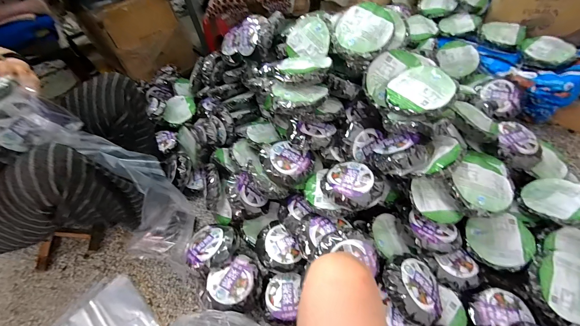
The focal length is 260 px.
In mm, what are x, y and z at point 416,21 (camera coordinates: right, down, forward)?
(570, -640, 1182)

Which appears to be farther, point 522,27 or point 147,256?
point 522,27

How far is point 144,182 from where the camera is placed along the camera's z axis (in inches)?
28.93

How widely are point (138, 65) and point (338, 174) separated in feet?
3.999

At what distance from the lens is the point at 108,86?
843mm

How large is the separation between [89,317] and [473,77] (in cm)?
159.5

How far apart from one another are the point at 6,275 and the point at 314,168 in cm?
113.0

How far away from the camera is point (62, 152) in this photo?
0.550 meters

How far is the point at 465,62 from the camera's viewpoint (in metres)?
1.015

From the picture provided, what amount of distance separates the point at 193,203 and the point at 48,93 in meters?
1.697

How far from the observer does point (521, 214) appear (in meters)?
0.739

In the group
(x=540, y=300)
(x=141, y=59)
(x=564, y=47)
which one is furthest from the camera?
(x=141, y=59)

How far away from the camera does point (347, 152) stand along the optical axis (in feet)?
2.614

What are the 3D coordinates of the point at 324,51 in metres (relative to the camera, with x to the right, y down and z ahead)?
(0.107, -0.344, 0.810)

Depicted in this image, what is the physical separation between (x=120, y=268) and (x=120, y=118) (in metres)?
0.499

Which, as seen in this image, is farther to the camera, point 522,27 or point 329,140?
point 522,27

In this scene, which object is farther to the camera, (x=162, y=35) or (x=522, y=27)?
(x=162, y=35)

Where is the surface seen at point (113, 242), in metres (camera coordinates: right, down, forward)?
(-0.628, 0.282, 0.934)

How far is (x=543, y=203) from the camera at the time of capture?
71.4 cm

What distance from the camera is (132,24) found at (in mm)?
1258

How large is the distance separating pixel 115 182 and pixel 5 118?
0.236 meters

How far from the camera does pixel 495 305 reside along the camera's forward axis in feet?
2.122

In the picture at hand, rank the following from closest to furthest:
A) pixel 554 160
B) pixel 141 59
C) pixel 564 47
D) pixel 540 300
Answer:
pixel 540 300
pixel 554 160
pixel 564 47
pixel 141 59
